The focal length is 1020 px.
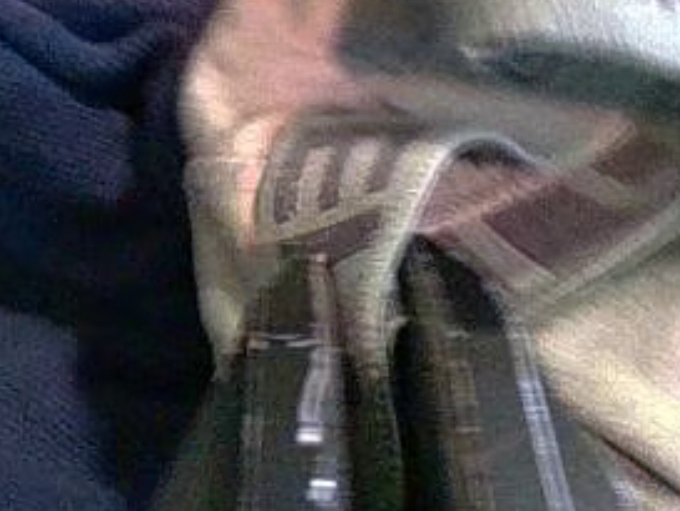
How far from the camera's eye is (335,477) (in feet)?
0.247

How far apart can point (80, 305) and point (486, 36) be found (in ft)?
0.240

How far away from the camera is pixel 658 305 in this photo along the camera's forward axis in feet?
0.342

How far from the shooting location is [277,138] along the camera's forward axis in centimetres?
11.8

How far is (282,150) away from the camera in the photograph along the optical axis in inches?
4.60

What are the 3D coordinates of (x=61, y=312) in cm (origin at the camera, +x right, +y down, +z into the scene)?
(-3.9, 0.8, 14.1)

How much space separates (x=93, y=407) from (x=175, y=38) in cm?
5.1

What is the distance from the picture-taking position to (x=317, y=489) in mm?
74

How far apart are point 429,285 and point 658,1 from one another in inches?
1.32

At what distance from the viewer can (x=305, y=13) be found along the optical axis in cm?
12.2

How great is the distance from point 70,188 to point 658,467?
0.260ft

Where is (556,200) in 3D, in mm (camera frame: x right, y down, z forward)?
(23, -6, 107)

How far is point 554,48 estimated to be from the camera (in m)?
0.093

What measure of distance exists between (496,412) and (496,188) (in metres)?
0.034

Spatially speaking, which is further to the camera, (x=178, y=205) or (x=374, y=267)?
(x=178, y=205)

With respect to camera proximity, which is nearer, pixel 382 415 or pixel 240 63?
pixel 382 415

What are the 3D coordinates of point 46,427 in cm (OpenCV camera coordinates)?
(-3.8, 2.2, 13.1)

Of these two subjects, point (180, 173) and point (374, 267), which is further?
point (180, 173)

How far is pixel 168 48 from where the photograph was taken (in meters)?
0.139

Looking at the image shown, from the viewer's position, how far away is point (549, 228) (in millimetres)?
107

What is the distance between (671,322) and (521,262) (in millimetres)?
15
